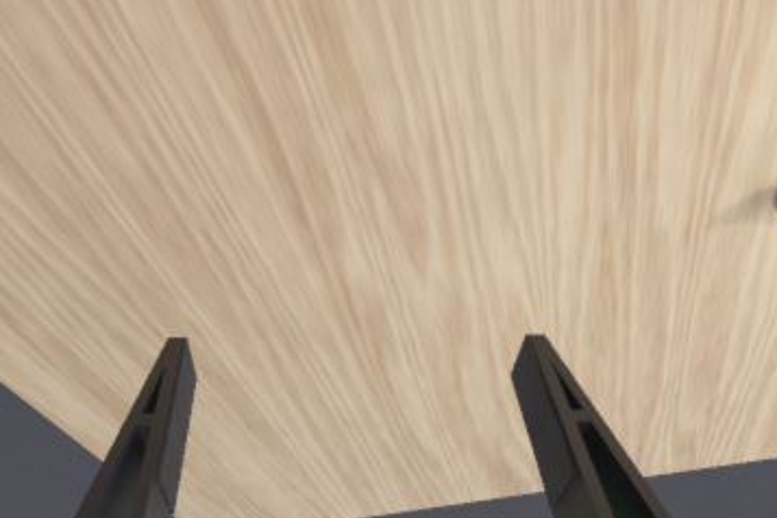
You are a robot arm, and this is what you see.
The separation between the fingertips and the point at (732, 31) measures 19.7 cm.
To line up with the point at (22, 157), the gripper must shift left.
The fingertips would come level with the point at (22, 157) after a forward move of 12.4 cm.
